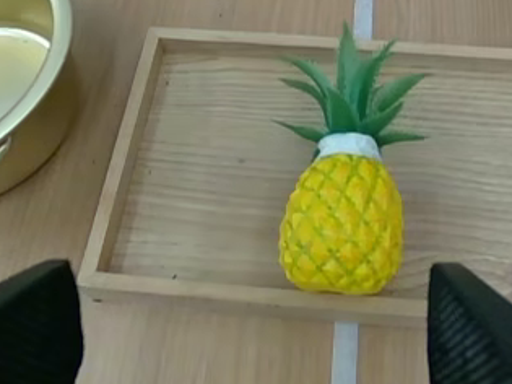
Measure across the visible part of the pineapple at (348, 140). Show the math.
Physical size ≈ 11.8 cm
Endpoints: (336, 291), (356, 51)
Size in the image = √((356 − 336)² + (291 − 51)²) = 241 px
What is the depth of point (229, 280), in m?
0.32
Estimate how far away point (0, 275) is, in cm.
33.3
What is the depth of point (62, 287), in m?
0.11
